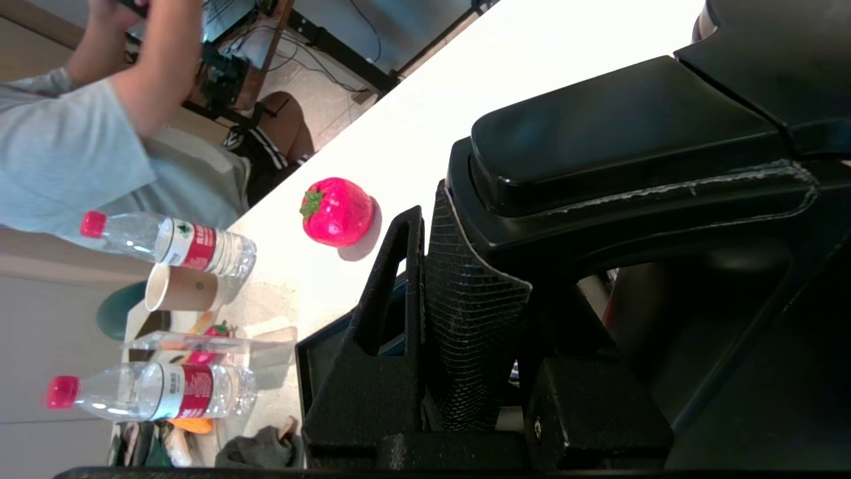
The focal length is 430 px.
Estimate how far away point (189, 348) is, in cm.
50.4
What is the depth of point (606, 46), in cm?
33.3
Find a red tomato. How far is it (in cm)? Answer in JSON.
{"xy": [335, 210], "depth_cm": 44.3}
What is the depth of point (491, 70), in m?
0.404
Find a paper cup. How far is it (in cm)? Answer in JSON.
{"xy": [181, 290], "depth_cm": 63.0}
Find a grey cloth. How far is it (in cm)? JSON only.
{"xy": [249, 453], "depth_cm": 48.2}
